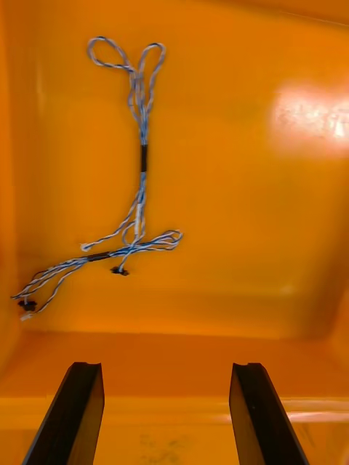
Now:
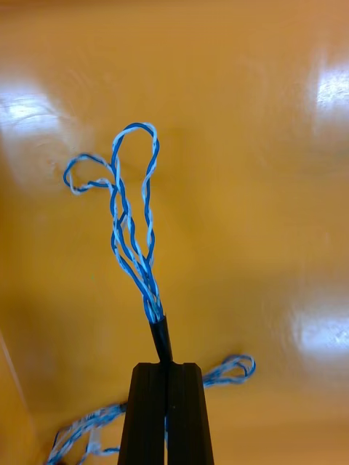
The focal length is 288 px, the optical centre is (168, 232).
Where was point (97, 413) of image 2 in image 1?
[69, 261]
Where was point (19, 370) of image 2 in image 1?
[21, 216]
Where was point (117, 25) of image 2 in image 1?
[141, 2]
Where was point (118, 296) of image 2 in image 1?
[104, 173]
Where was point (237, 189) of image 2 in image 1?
[190, 117]
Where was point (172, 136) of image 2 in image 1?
[159, 76]
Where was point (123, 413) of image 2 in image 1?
[89, 262]
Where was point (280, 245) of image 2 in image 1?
[208, 159]
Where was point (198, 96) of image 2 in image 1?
[178, 56]
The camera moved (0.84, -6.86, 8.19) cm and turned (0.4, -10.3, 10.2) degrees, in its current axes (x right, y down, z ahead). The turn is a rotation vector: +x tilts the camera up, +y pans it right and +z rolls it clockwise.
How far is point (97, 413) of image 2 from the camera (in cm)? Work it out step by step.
In image 1: (69, 261)
Lens distortion: small
Without the rotation = (69, 261) rotated by (-0.4, 10.3, -10.2) degrees = (130, 274)
Shift in y = 274 - 413 = -139 px
Pixels from centre = 274 - 232 = 42 px
Depth = (focal length * move down - pixels from centre * move ahead) / shift = (288 * (-6.86) - 42 * 8.19) / (-139) = (-1975.68 - 343.98) / (-139) = -2319.66 / (-139) = 16.7 cm
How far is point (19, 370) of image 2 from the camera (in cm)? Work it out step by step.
In image 1: (21, 216)
Lens distortion: small
Without the rotation = (21, 216) rotated by (-0.4, 10.3, -10.2) degrees = (81, 239)
Shift in y = 239 - 370 = -131 px
Pixels from centre = 239 - 232 = 7 px
Depth = (focal length * move down - pixels from centre * move ahead) / shift = (288 * (-6.86) - 7 * 8.19) / (-131) = (-1975.68 - 57.33) / (-131) = -2033.01 / (-131) = 15.5 cm
